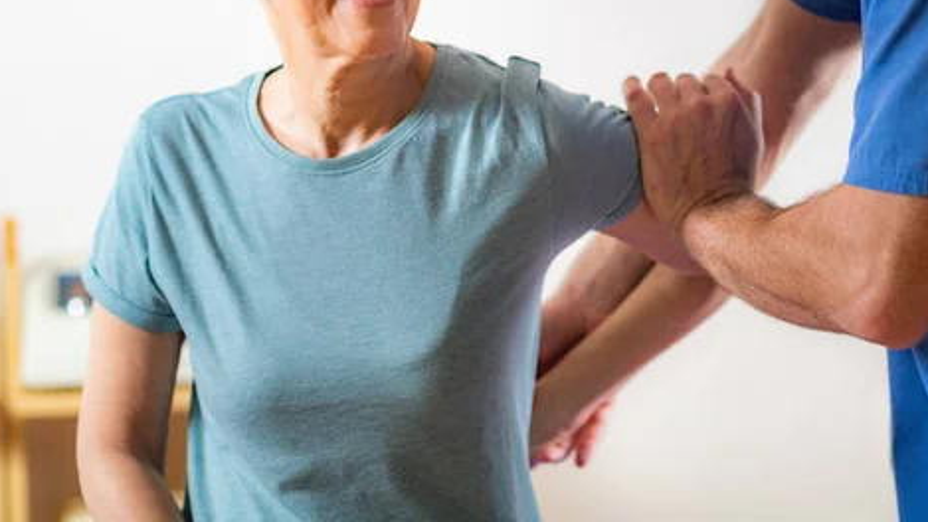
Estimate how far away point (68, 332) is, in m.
2.818
